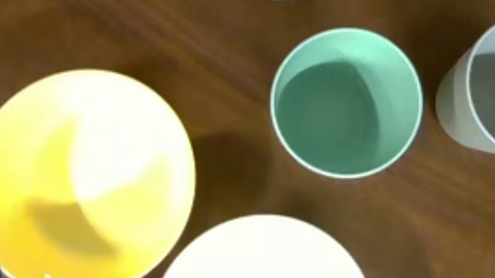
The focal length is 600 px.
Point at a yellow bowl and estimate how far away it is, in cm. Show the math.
Position in the image: (80, 175)
Edge pixels: (19, 94), (145, 271)
Apparent size = √((145 − 19)² + (271 − 94)²) = 217 px
Real size ≈ 12.1 cm
Distance from the camera = focal length × real size ÷ apparent size = 600 × 12.1 ÷ 217 = 33.5 cm
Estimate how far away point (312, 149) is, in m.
0.377
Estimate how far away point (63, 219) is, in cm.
35.9
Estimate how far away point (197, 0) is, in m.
0.397
